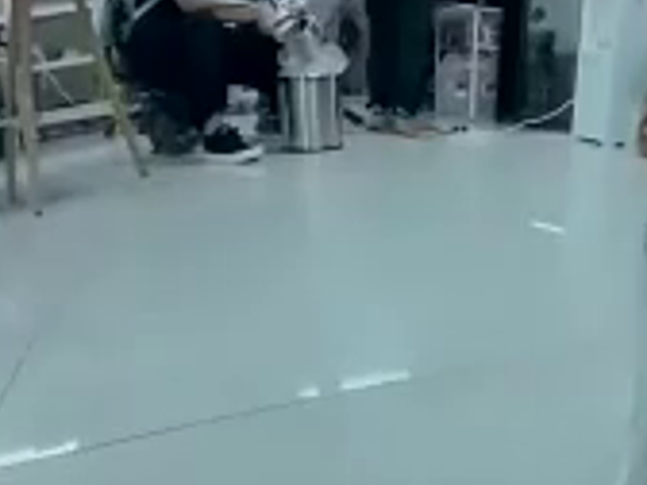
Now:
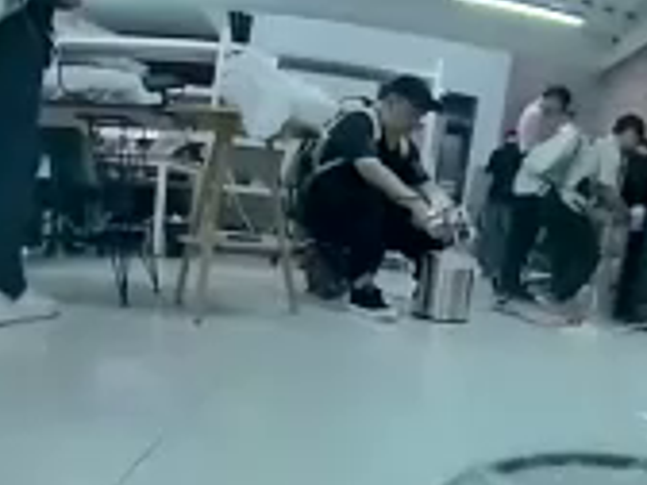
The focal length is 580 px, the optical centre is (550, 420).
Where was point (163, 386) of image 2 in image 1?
[17, 293]
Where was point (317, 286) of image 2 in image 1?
[163, 144]
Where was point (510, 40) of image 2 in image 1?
out of view
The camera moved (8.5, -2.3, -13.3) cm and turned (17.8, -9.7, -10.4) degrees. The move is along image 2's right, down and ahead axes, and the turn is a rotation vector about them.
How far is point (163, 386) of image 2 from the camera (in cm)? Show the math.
Match in image 1: (17, 293)
Lens distortion: too large to triangulate
Depth by eye: about 111.6 cm
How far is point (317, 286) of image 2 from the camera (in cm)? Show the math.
Match in image 1: (163, 144)
Lens distortion: too large to triangulate
Depth by eye: about 276.9 cm
